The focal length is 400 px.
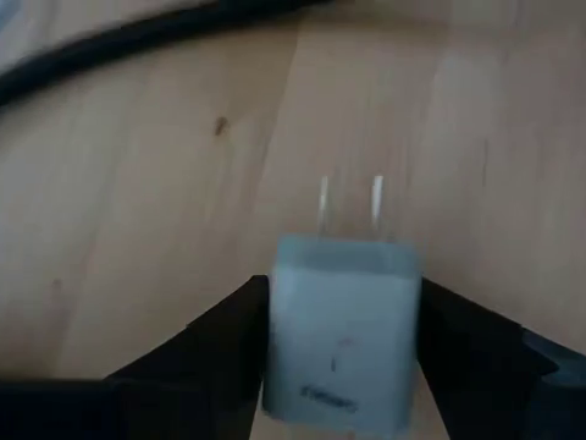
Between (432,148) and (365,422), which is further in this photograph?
(432,148)

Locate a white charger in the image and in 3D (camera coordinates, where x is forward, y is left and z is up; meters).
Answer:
(342,330), at (0.080, -0.010, -0.023)

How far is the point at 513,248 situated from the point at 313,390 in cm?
6.8

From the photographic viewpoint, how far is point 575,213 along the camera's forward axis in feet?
0.352

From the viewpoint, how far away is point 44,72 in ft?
0.388

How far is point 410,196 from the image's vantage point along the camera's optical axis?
112mm

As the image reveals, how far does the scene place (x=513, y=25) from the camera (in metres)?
0.116

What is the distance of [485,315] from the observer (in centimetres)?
7.7

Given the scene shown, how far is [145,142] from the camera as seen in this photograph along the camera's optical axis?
0.396ft

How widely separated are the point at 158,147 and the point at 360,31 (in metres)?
0.071

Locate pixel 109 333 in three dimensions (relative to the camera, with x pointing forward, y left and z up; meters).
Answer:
(0.114, 0.053, -0.033)

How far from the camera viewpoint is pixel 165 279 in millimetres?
115

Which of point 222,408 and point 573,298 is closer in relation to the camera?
point 222,408

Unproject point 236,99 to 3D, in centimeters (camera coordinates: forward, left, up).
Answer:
(12.0, 1.7, 3.6)

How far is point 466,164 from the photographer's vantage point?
11.2 centimetres

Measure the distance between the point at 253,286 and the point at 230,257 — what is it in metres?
0.021

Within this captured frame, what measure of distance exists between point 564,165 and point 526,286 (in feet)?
0.118

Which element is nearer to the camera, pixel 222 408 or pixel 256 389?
pixel 222 408
